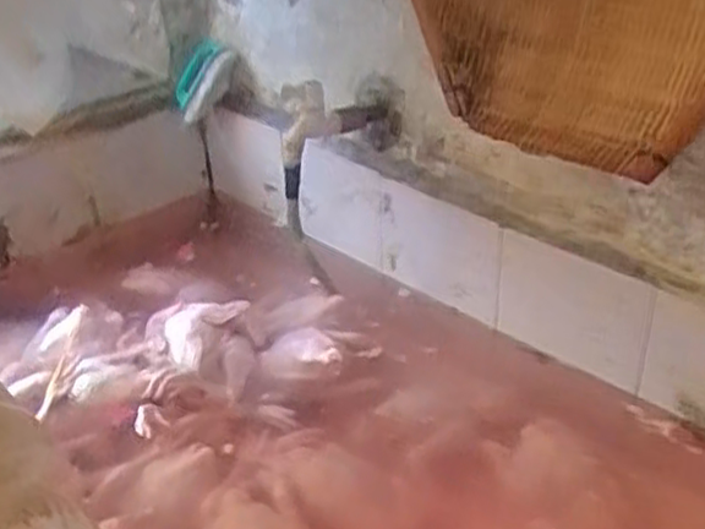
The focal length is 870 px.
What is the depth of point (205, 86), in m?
1.241
